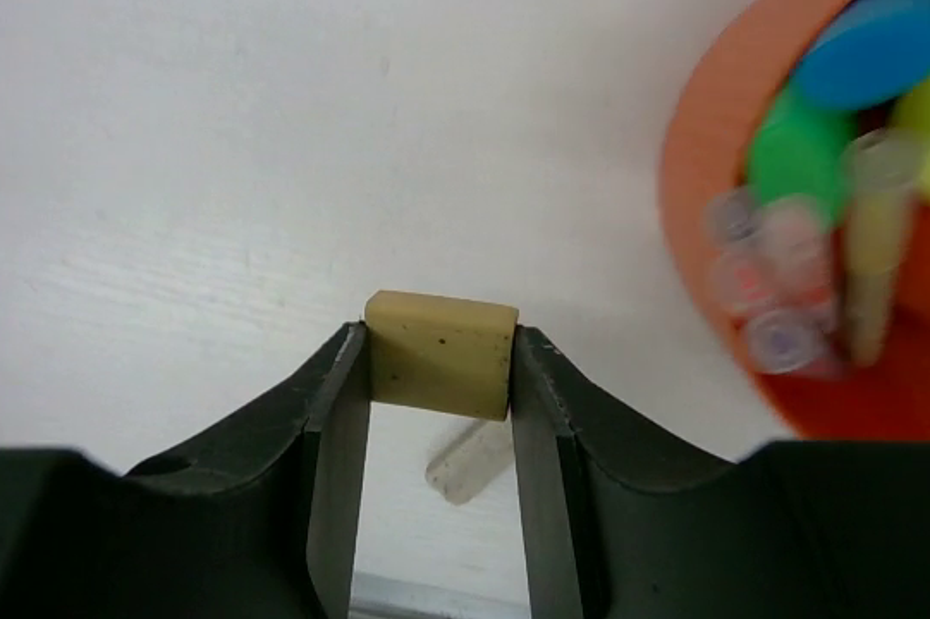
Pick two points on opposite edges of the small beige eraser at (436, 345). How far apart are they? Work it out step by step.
Real size ≈ 2.3 cm
Opposite edges: (429, 408), (443, 297)
Apparent size = √((443 − 429)² + (408 − 297)²) = 112 px
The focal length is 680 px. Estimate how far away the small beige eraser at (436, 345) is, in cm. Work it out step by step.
Distance from the camera = focal length × real size / apparent size = 680 × 2.3 / 112 = 14.0 cm
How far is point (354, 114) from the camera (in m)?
0.25
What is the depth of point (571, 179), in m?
0.26
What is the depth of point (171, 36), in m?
0.25
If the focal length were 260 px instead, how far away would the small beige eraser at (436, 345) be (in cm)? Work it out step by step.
Distance from the camera = focal length × real size / apparent size = 260 × 2.3 / 112 = 5.3 cm
